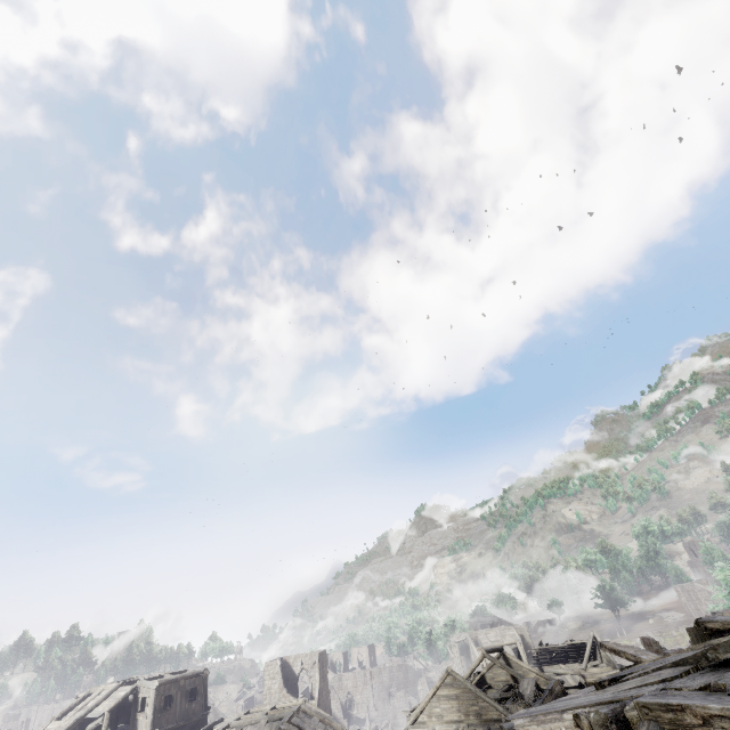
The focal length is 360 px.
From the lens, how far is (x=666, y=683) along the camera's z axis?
379cm

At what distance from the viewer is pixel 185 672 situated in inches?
1323

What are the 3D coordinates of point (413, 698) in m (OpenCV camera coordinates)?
(8.16, 56.13, 61.41)

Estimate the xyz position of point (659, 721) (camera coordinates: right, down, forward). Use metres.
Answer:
(2.66, 3.21, 3.29)

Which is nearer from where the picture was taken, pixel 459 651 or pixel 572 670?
pixel 572 670

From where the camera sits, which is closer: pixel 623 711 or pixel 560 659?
pixel 623 711

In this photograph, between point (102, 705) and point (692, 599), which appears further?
point (692, 599)

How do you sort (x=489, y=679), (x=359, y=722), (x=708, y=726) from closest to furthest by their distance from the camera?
(x=708, y=726) → (x=489, y=679) → (x=359, y=722)

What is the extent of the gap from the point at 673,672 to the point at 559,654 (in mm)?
57927

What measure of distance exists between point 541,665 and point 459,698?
96.1 ft

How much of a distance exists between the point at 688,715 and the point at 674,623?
106 m

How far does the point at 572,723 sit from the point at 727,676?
1.79 metres

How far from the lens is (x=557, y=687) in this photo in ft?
110

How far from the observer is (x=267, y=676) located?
41312mm

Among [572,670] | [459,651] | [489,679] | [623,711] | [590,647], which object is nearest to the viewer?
[623,711]

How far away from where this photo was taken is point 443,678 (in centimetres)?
2803

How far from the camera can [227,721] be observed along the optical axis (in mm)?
28250

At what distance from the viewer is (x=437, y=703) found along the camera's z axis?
90.8ft

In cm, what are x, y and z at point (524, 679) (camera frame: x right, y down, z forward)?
(1395, 2755, 3200)

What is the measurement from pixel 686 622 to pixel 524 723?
102160mm

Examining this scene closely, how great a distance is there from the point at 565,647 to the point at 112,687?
162ft

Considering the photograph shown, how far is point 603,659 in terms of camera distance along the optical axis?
43500mm

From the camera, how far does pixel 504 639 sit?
55.2 m
